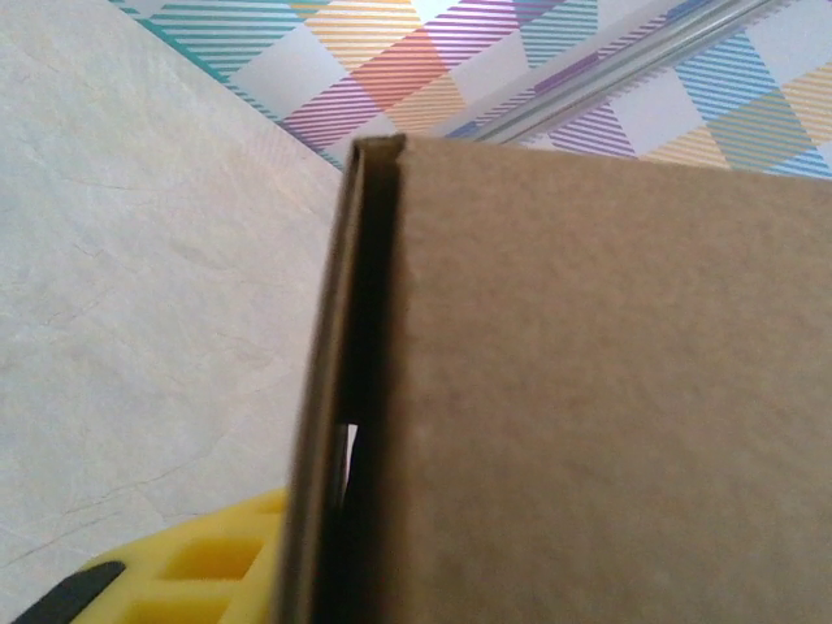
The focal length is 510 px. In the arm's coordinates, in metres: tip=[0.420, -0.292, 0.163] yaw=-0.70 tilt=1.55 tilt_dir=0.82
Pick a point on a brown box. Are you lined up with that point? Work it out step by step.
Brown box: pixel (573, 350)
Spot straight below the gripper: below the image
Offset right in the image ≈ -0.031 m
Offset up in the image ≈ -0.017 m, after correcting for the viewing angle (in raw pixels, the point is above the landing spot)
Image right, in the arm's axes = (cos(yaw), sin(yaw)) = (cos(-0.70), sin(-0.70)) = (0.765, -0.644)
Image up, in the arm's axes = (-sin(yaw), cos(yaw)) = (0.644, 0.765)
Move = offset right × image right + offset up × image up = -0.031 × (0.765, -0.644) + (-0.017) × (0.644, 0.765) = (-0.035, 0.007) m
Goal = tip + move = (0.420, -0.292) + (-0.035, 0.007) = (0.385, -0.285) m
Distance to move = √((-0.035)² + 0.007²) = 0.036 m
Lined up (within 0.02 m)? 0.036 ≥ 0.02, so no
